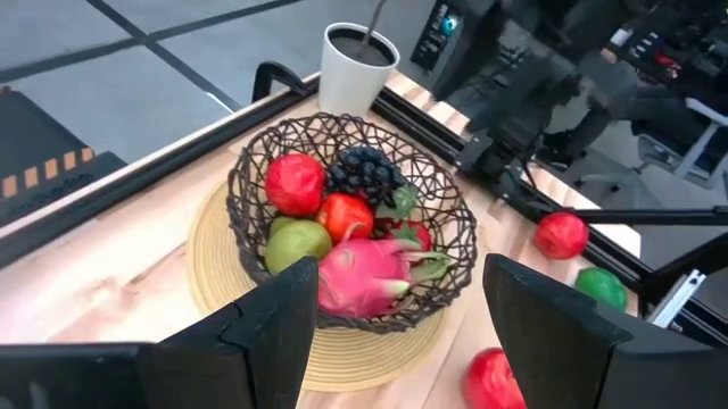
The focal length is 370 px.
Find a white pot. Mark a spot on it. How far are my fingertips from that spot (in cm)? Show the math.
Where the fingertips would meet: pixel (401, 272), depth ~ 11.0 cm
White pot: pixel (358, 68), depth ~ 59.4 cm
Forward = object depth - fingertip depth = 59.4 - 11.0 = 48.4 cm
Right of the fingertips ~ -2.4 cm
Down from the fingertips ~ -24.5 cm
Straight-line distance = sqrt(forward**2 + right**2 + down**2) = sqrt(48.4**2 + (-2.4)**2 + (-24.5)**2) = 54.3 cm
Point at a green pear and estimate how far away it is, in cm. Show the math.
Location: (297, 241)
Opposite edges: (266, 253), (327, 232)
Apparent size = sqrt((327 - 266)**2 + (253 - 232)**2) = 65 px
Actual size ~ 7.4 cm
Depth = focal length * actual size / apparent size = 370 * 7.4 / 65 = 42.1 cm
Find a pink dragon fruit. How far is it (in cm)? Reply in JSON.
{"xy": [364, 276], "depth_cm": 38.2}
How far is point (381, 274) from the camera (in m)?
0.39
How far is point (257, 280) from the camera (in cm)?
35.9
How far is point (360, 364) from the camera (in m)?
0.44
